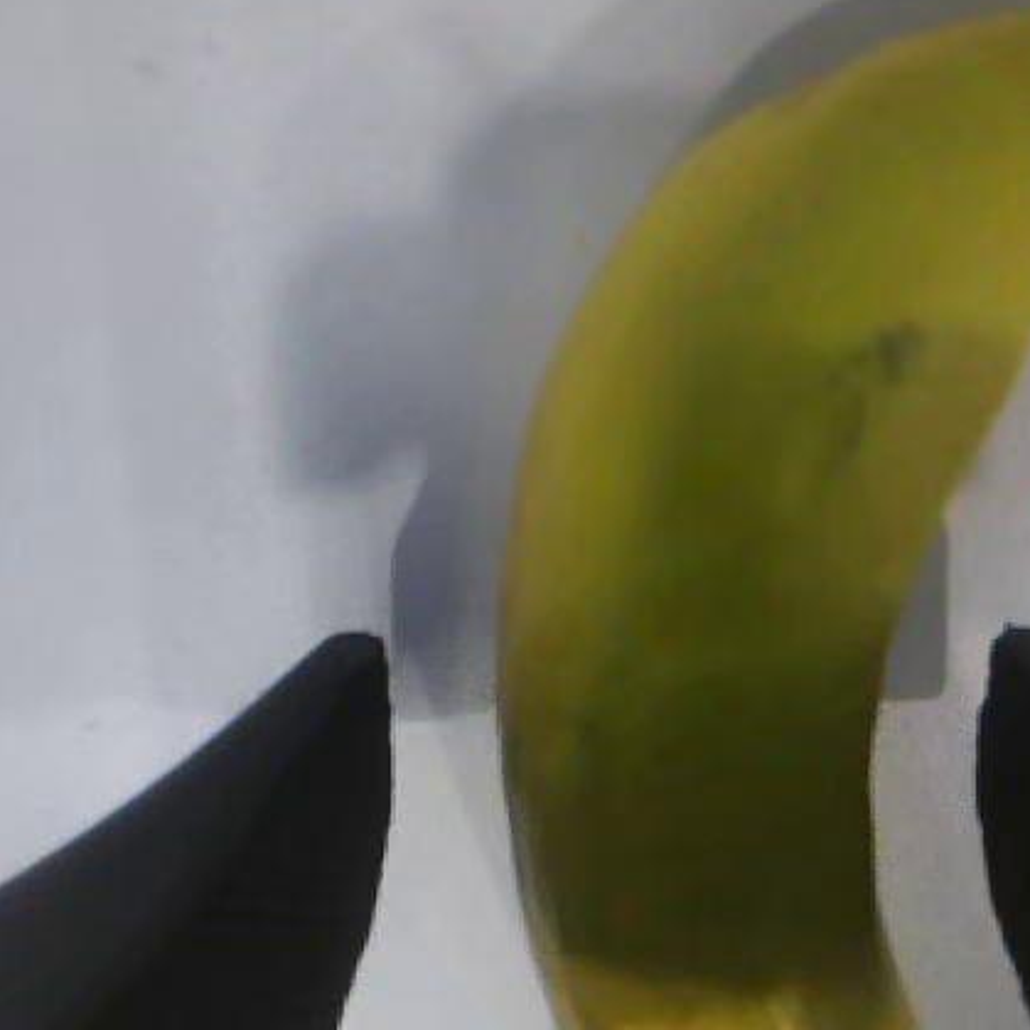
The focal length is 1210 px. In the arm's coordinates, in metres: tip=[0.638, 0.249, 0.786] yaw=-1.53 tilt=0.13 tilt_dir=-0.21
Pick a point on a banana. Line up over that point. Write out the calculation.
Banana: pixel (738, 586)
Where the gripper would land: (686, 720)
Error right in the image ≈ 0.002 m
Error up in the image ≈ 0.025 m
Image right, in the arm's axes = (cos(yaw), sin(yaw)) = (cos(-1.53), sin(-1.53)) = (0.041, -0.999)
Image up, in the arm's axes = (-sin(yaw), cos(yaw)) = (0.999, 0.041)
Move = error right · image right + error up · image up = 0.002 · (0.041, -0.999) + 0.025 · (0.999, 0.041) = (0.025, -0.001) m
Target = tip + move = (0.638, 0.249) + (0.025, -0.001) = (0.663, 0.248) m
Length of the move = √(0.025² + (-0.001)²) = 0.025 m
Lined up to begin with (within 0.02 m)? 0.025 ≥ 0.02, so no
